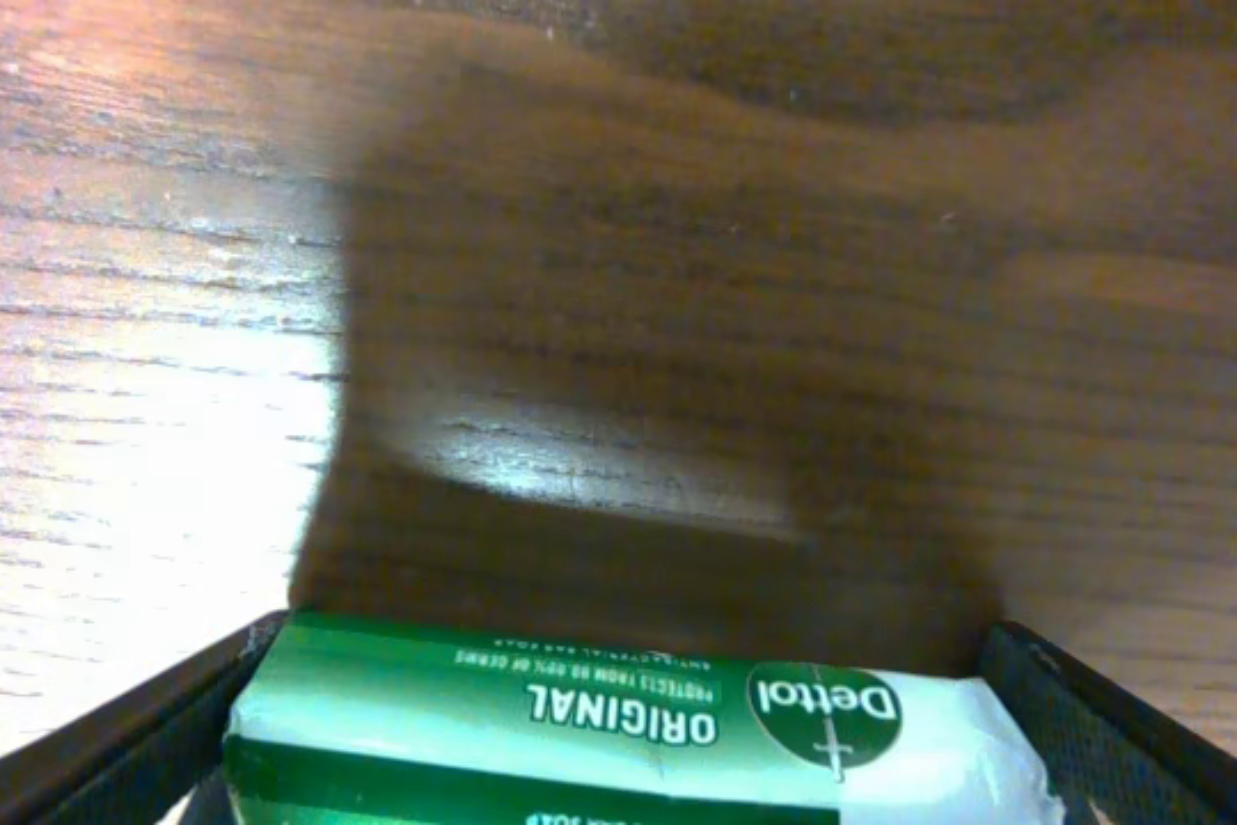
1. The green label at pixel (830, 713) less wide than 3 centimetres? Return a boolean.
true
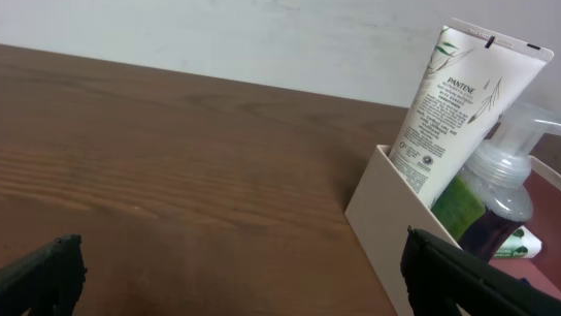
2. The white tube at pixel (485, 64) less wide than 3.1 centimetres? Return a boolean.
false
